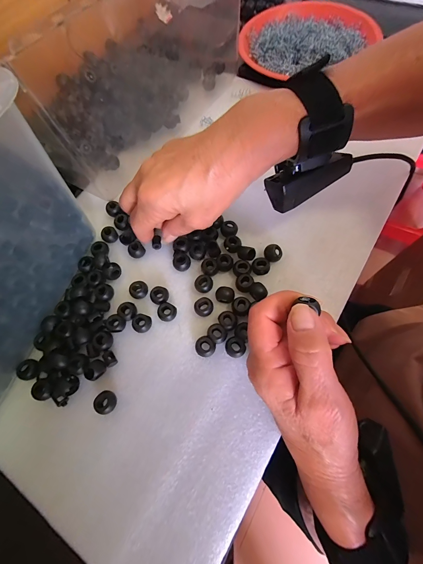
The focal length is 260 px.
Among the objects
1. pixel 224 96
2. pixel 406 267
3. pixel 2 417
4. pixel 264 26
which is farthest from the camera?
pixel 406 267

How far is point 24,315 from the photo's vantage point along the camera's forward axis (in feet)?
0.796

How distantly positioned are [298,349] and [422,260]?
880 millimetres

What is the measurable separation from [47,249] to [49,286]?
0.043 metres

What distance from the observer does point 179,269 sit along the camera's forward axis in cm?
28.0

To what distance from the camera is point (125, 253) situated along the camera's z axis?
0.989 ft

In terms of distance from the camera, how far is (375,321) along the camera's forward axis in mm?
441

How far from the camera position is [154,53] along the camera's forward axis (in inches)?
17.67

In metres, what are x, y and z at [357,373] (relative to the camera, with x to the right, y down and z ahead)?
(0.188, 0.118, 0.334)

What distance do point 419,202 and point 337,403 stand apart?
217.6 centimetres

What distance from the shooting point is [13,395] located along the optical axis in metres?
0.255

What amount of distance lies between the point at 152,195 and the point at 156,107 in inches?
10.30

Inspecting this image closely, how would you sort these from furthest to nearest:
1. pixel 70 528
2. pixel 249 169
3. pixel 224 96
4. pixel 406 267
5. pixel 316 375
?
1. pixel 406 267
2. pixel 224 96
3. pixel 70 528
4. pixel 249 169
5. pixel 316 375

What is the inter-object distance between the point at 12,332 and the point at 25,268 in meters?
0.063

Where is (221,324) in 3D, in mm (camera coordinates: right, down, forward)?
(10, 40, 247)

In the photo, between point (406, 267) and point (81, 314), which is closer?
point (81, 314)

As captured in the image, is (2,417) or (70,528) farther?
(2,417)

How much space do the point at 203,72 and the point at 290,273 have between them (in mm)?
375

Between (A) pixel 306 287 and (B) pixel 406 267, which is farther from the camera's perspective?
(B) pixel 406 267

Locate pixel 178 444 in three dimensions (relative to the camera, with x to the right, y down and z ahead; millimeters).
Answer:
(-29, 143, 228)

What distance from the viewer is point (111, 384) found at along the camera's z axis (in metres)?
0.248

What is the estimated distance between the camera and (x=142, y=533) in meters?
0.212

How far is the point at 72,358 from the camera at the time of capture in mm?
254
